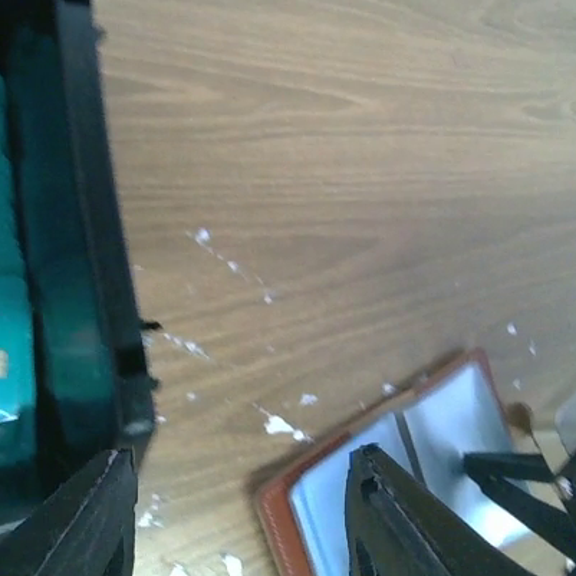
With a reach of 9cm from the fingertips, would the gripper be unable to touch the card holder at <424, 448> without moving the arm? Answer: Yes.
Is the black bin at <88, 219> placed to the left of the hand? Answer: Yes.
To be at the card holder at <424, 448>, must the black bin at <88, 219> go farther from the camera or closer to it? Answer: Farther.
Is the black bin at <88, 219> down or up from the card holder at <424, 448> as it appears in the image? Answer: Up.
